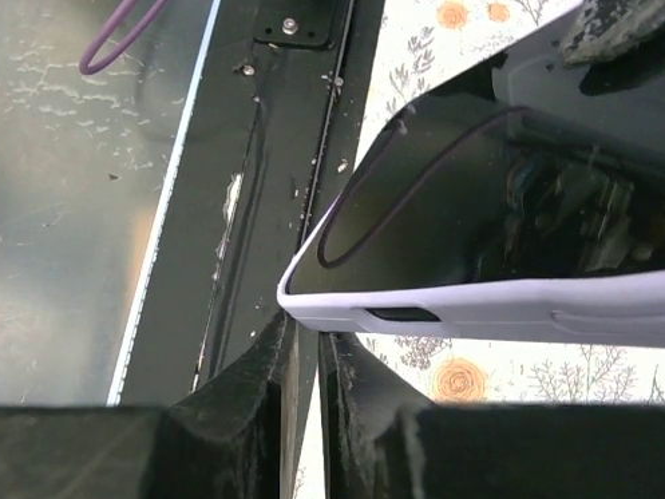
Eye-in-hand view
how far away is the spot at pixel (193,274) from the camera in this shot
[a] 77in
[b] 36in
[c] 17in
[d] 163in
[c]
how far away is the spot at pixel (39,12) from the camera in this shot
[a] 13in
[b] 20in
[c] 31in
[b]
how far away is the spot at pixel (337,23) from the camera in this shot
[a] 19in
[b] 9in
[a]
